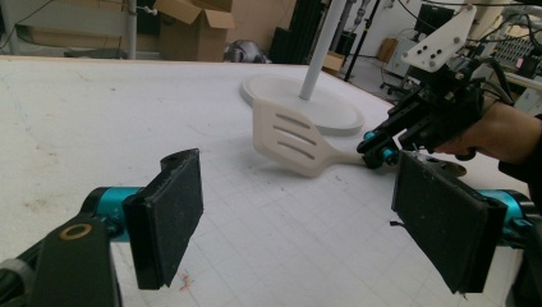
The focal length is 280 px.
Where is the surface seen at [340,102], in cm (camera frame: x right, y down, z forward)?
(12.5, -9.1, 49.9)

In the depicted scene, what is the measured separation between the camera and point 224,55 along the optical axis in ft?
7.977

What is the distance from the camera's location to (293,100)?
436 mm

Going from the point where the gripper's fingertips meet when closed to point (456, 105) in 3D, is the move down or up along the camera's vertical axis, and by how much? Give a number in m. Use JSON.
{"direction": "up", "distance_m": 0.058}

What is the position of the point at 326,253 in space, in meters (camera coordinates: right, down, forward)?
(0.041, 0.074, 0.204)

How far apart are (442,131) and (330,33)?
0.694 feet

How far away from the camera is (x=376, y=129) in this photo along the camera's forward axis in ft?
1.120

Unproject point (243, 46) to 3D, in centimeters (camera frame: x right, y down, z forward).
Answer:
(-24.6, -94.9, 246.1)

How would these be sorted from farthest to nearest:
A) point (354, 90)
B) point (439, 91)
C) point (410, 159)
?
point (354, 90), point (439, 91), point (410, 159)

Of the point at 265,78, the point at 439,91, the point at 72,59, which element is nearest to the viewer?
the point at 439,91

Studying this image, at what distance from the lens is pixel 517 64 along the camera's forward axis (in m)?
3.083

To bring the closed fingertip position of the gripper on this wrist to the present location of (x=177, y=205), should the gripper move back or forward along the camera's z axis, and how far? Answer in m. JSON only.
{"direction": "back", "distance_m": 0.037}

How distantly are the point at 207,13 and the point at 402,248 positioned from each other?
6.959 feet

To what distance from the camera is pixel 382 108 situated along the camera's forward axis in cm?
58.8

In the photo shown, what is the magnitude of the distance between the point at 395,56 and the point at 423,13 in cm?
69.6

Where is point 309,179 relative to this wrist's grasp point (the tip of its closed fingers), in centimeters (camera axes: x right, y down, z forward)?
(3.0, 1.9, 16.8)

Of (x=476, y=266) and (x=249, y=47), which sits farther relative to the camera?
(x=249, y=47)

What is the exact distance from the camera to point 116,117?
284 mm

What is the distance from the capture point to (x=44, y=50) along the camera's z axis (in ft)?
6.031

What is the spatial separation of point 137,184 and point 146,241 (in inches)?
6.43

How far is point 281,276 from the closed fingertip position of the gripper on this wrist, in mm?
96

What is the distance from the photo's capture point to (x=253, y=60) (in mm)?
2487

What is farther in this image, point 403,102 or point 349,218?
point 403,102

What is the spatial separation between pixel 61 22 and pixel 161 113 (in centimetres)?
173.3

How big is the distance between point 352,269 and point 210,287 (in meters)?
0.101

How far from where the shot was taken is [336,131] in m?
0.387

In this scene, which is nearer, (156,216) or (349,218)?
(156,216)
